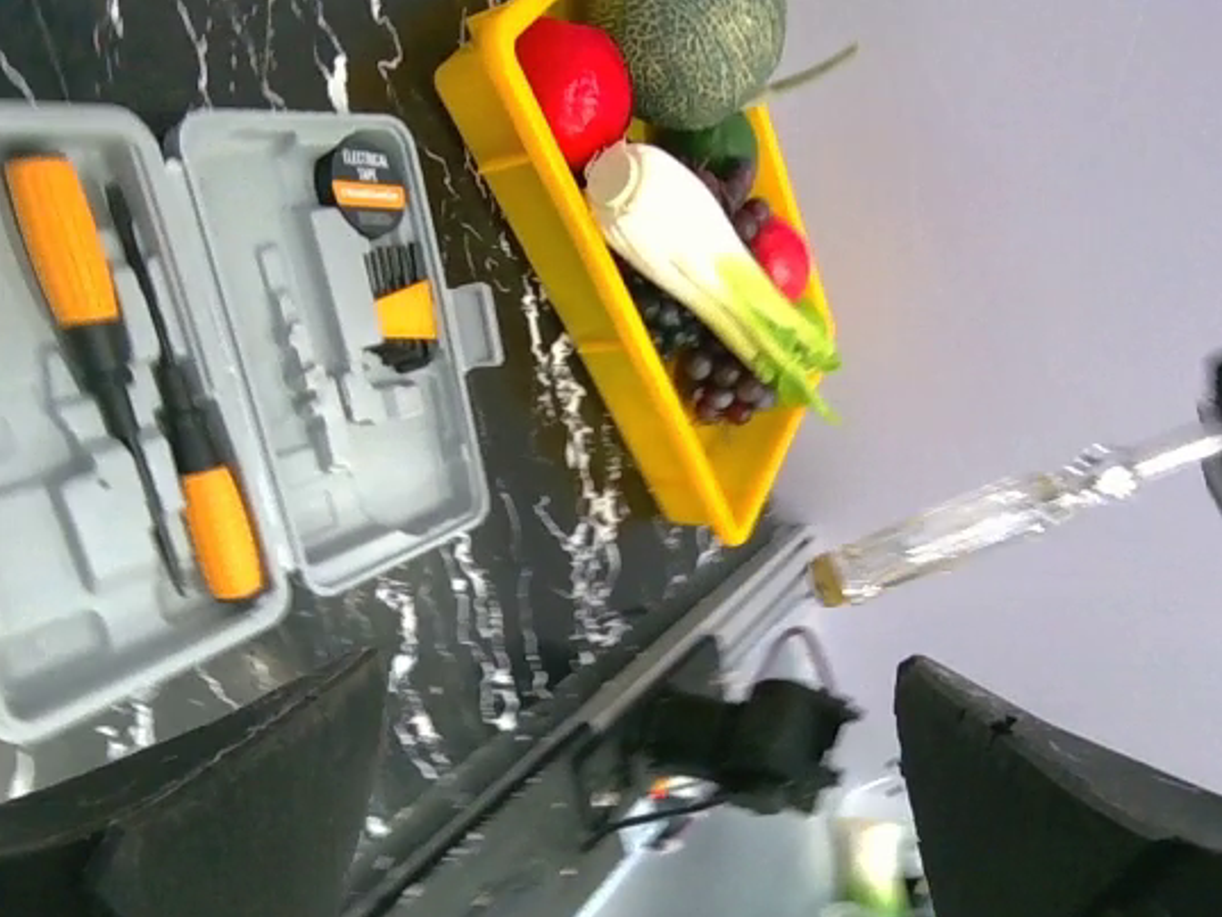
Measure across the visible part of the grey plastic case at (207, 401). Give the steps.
Real span ≈ 21.3 cm
Edge pixels: (207, 112), (207, 658)
Span in pixels = 658 − 112 = 546 px
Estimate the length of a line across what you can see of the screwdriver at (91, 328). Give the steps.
Real span ≈ 15.9 cm
Edge pixels: (33, 153), (178, 589)
Span in pixels = √((178 − 33)² + (589 − 153)²) = 459 px
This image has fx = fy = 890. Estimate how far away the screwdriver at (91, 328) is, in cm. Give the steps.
Depth = focal length × real span ÷ span in pixels = 890 × 15.9 ÷ 459 = 30.8 cm
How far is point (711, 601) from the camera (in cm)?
75.3
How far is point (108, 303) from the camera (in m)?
0.312
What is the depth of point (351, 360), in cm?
41.0
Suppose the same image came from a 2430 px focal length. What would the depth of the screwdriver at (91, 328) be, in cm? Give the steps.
Depth = focal length × real span ÷ span in pixels = 2430 × 15.9 ÷ 459 = 84.2 cm
